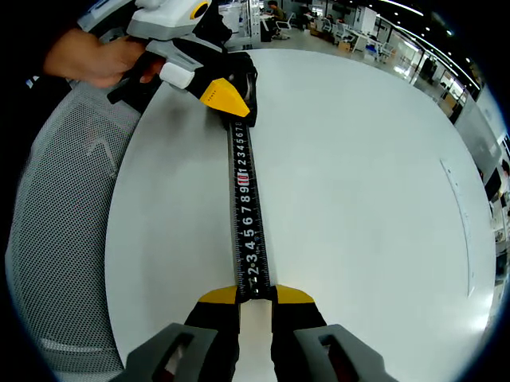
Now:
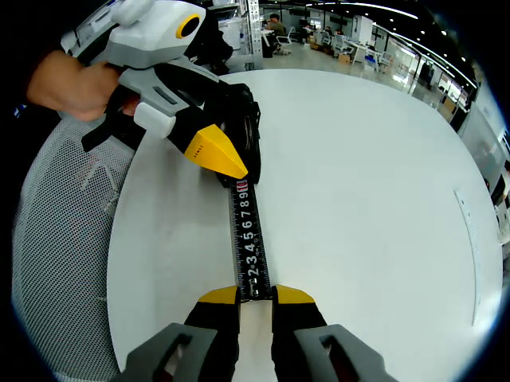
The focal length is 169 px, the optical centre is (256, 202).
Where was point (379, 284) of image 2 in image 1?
[366, 210]
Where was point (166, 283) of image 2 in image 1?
[166, 209]
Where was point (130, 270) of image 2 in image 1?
[132, 205]
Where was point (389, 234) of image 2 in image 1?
[371, 170]
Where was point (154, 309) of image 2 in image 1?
[151, 238]
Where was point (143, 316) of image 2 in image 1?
[140, 248]
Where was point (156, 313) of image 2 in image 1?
[153, 242]
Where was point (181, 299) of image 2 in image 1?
[179, 221]
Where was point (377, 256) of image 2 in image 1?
[361, 185]
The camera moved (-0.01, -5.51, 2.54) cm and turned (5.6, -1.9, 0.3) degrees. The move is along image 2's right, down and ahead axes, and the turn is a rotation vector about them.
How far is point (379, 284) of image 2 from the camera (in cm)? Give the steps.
Same point in image 1: (366, 210)
Lens distortion: too large to triangulate
Estimated depth: about 11.3 cm
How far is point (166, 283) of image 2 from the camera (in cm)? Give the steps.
Same point in image 1: (166, 209)
Lens distortion: too large to triangulate
Estimated depth: about 13.1 cm
